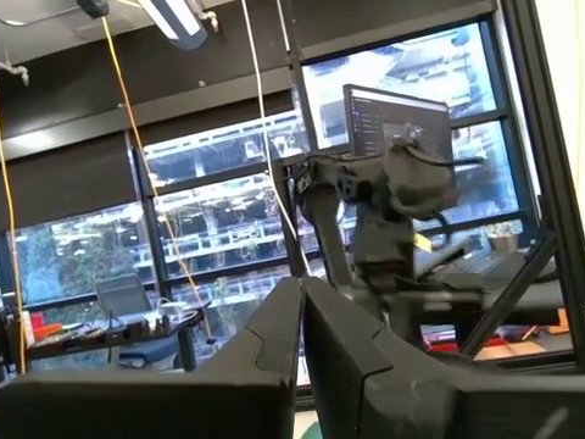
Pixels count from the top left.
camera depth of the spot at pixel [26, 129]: 318.2 cm
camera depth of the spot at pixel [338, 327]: 7.5 cm
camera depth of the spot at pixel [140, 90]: 317.0 cm
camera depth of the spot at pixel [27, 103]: 317.8 cm
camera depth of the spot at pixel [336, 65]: 331.1 cm
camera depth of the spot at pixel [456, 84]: 332.7 cm
